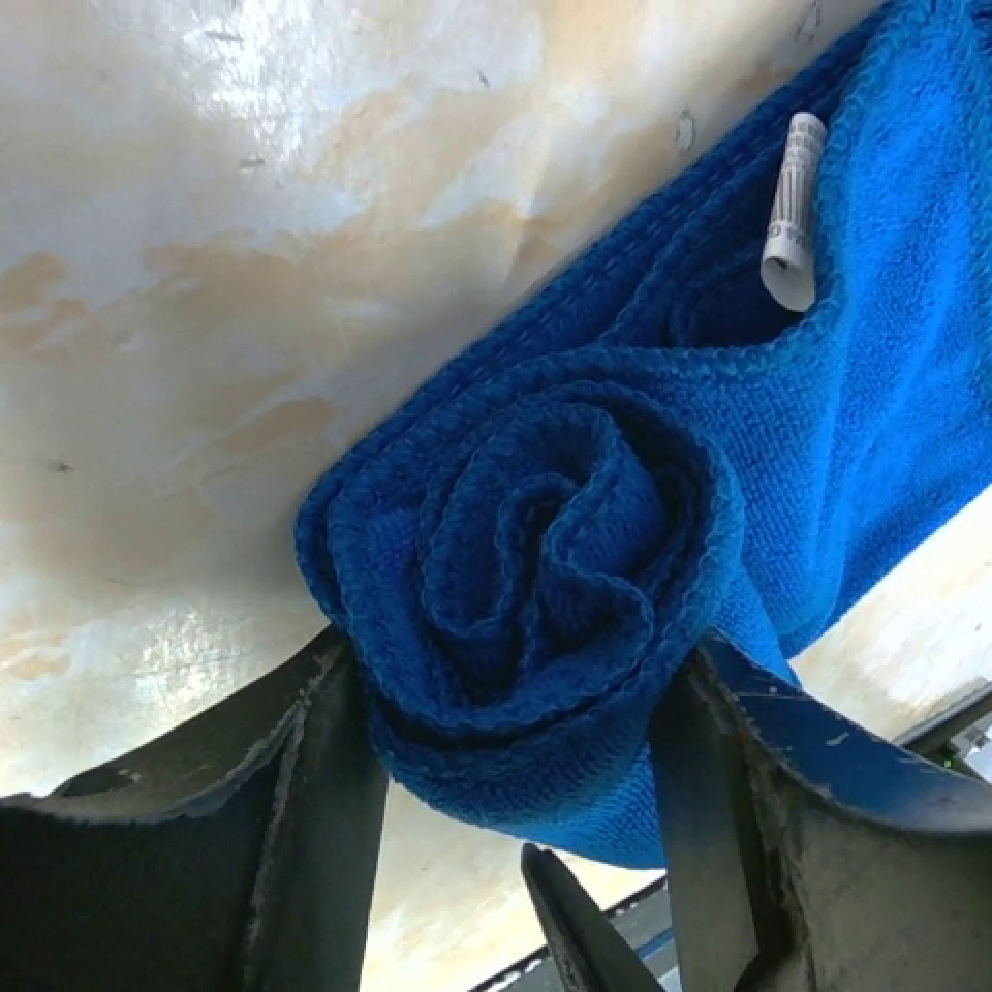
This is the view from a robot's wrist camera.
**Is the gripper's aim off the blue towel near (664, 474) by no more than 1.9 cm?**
No.

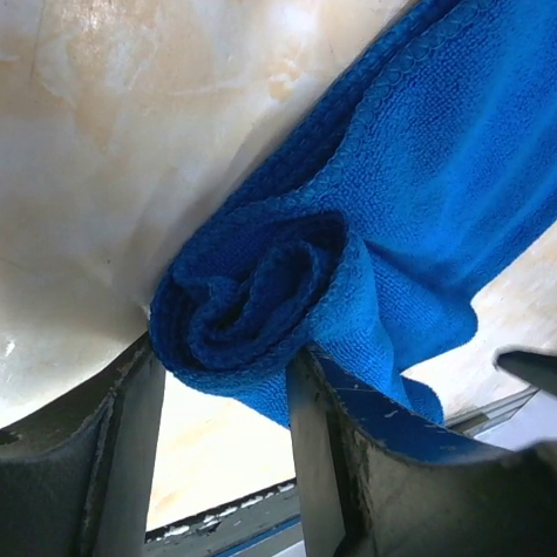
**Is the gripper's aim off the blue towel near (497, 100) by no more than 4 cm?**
No.

